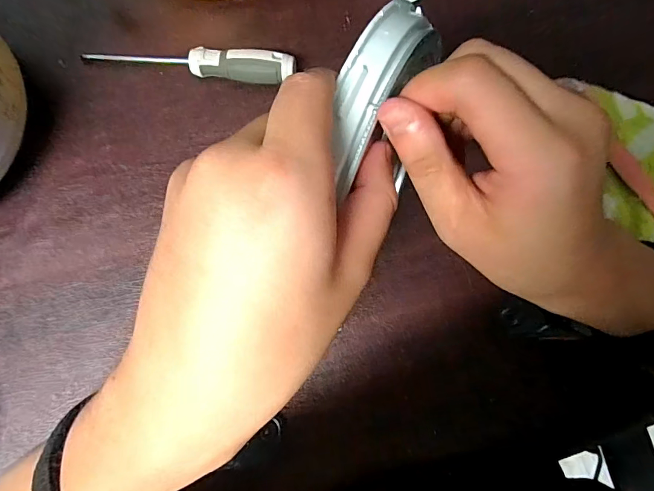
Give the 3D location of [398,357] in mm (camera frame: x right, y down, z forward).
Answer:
(58, 88, 343)

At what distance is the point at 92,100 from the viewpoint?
366mm

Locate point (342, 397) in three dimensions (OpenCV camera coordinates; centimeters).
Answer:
(1.2, 11.7, 33.9)

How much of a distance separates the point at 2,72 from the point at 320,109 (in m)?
0.31

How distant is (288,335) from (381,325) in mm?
227

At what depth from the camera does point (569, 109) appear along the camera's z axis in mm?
136

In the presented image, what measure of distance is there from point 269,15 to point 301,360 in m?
0.35

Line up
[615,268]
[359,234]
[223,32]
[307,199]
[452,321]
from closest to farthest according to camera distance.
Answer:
[307,199] → [359,234] → [615,268] → [452,321] → [223,32]

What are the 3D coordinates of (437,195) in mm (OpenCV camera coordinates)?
(41, -19, 156)

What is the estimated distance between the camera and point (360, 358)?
13.54 inches

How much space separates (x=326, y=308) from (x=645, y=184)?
1.140 ft

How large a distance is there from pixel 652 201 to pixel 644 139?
5.2 cm

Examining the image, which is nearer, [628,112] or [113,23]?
[628,112]

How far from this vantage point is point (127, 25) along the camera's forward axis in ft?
1.27

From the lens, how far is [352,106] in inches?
6.08

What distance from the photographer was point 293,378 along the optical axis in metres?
0.14

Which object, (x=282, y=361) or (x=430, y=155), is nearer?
(x=282, y=361)

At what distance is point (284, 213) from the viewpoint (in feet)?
0.38

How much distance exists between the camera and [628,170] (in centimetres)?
34.6

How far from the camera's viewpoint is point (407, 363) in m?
0.34

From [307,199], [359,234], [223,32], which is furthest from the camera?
[223,32]

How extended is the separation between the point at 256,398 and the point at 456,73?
0.395 feet

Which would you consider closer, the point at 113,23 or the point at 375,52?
the point at 375,52
